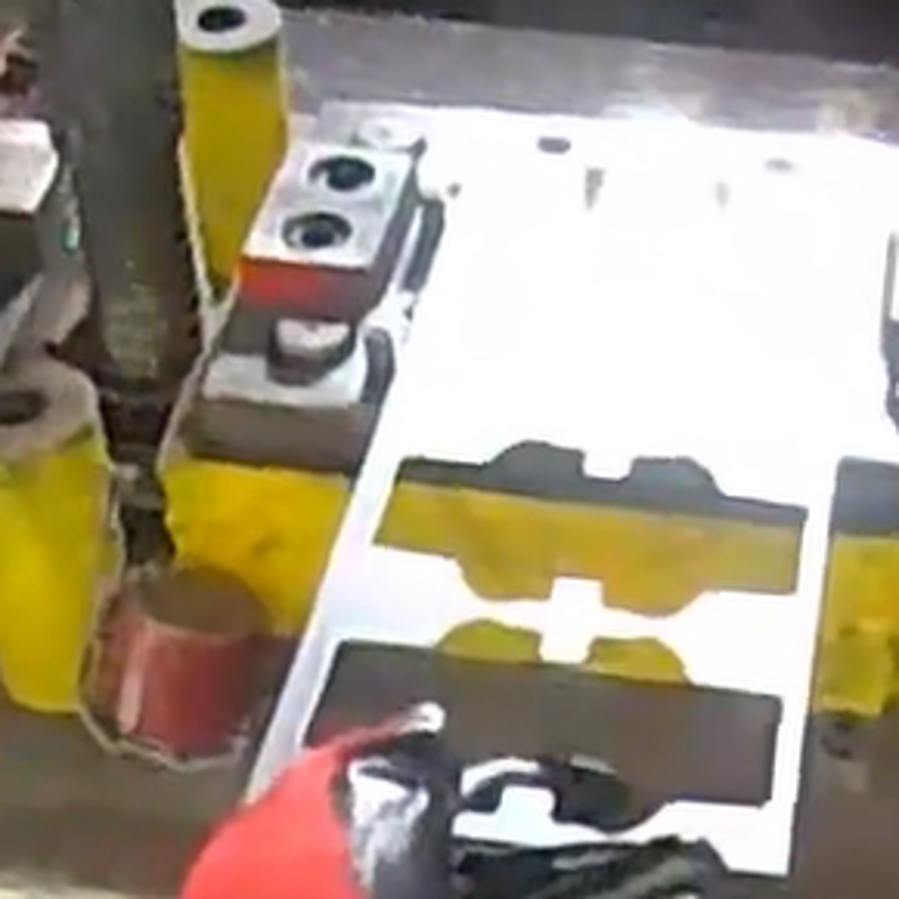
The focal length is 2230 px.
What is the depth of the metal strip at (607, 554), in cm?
59.3
